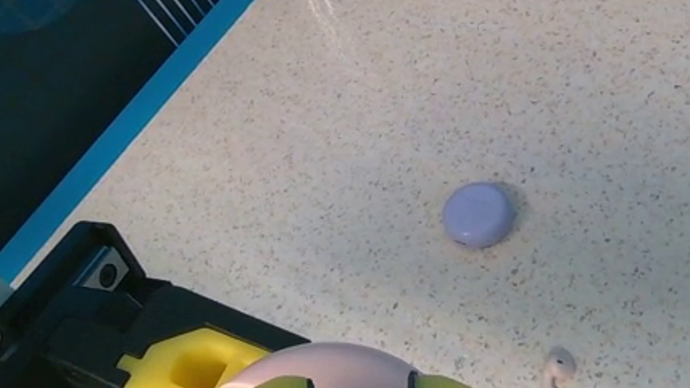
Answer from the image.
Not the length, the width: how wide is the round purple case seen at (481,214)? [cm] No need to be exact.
5 cm wide.

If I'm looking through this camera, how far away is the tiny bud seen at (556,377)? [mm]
367 mm.

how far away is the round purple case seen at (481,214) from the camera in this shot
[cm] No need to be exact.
Approximately 44 cm.

